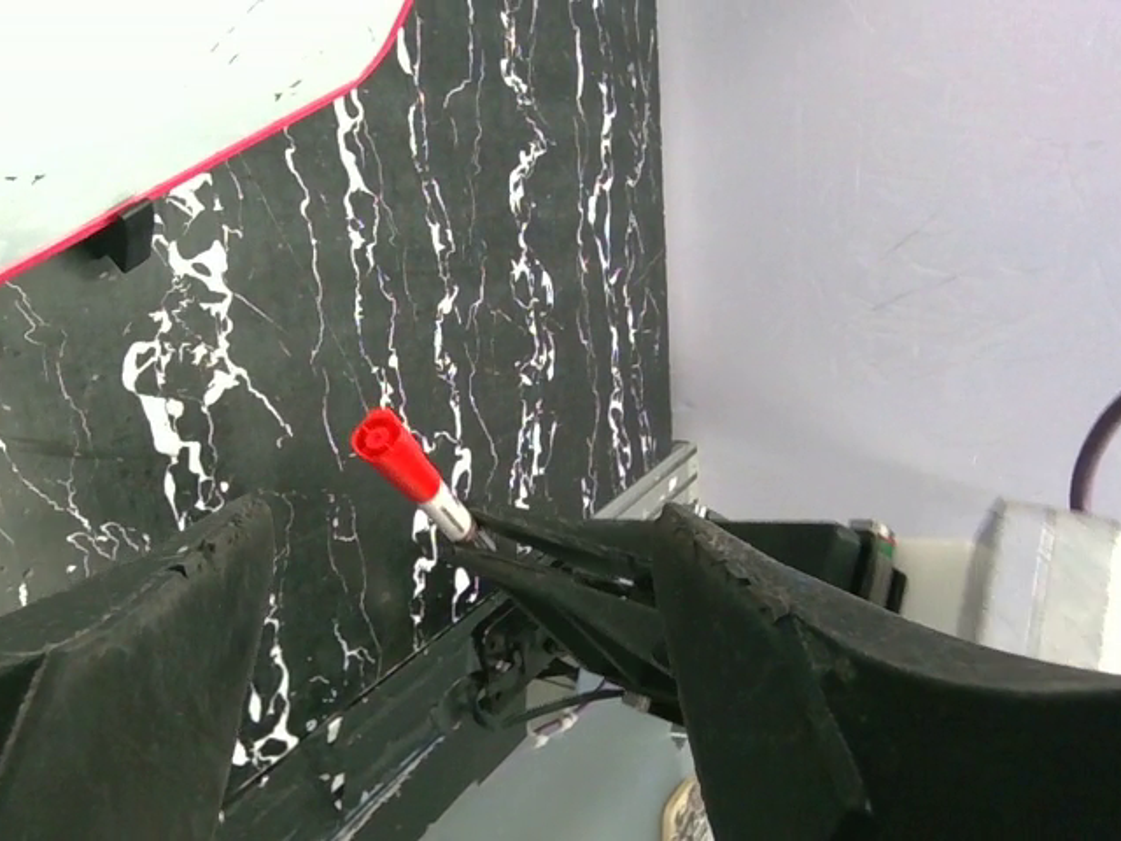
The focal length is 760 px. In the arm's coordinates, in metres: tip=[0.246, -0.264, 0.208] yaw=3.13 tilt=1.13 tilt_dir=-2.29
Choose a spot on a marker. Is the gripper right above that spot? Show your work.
Marker: pixel (384, 442)
Spot straight below the gripper: (12, 438)
Gap right in the picture ≈ 0.012 m
Gap up in the picture ≈ 0.011 m
Picture right, in the arm's axes = (cos(yaw), sin(yaw)) = (cos(3.13), sin(3.13)) = (-1.000, 0.012)
Picture up, in the arm's axes = (-sin(yaw), cos(yaw)) = (-0.012, -1.000)
Move = gap right × picture right + gap up × picture up = 0.012 × (-1.000, 0.012) + 0.011 × (-0.012, -1.000) = (-0.012, -0.011) m
Goal = tip + move = (0.246, -0.264) + (-0.012, -0.011) = (0.234, -0.275) m
Length of the move = √((-0.012)² + (-0.011)²) = 0.016 m
Lined up (within 0.02 m)? 0.016 < 0.02, so yes
